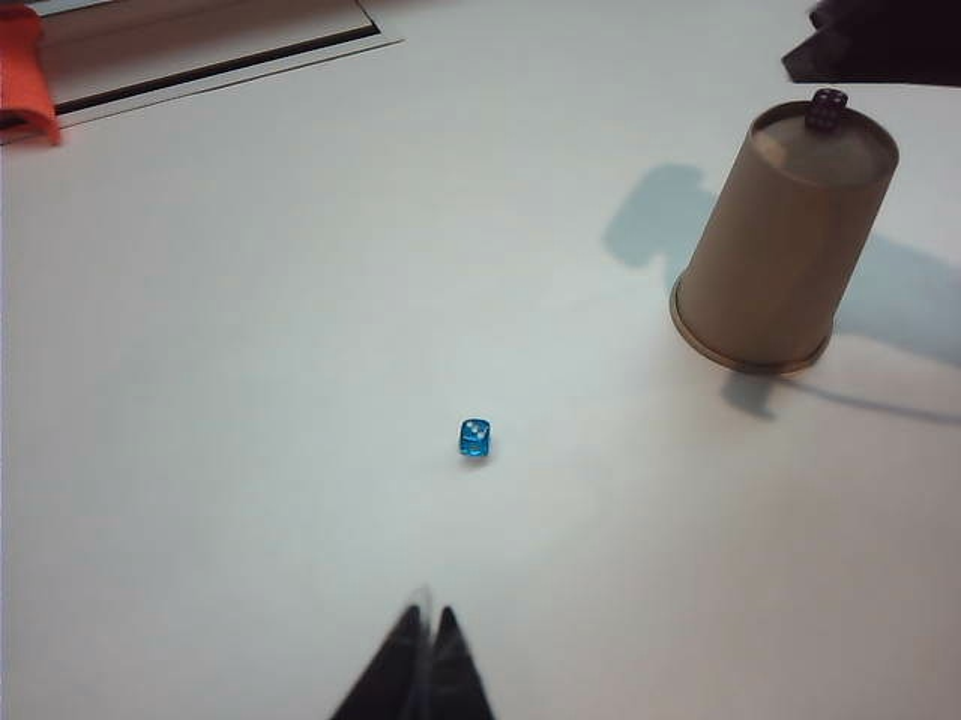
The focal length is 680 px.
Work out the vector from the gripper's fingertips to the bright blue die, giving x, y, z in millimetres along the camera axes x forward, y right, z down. (175, 2, -10)
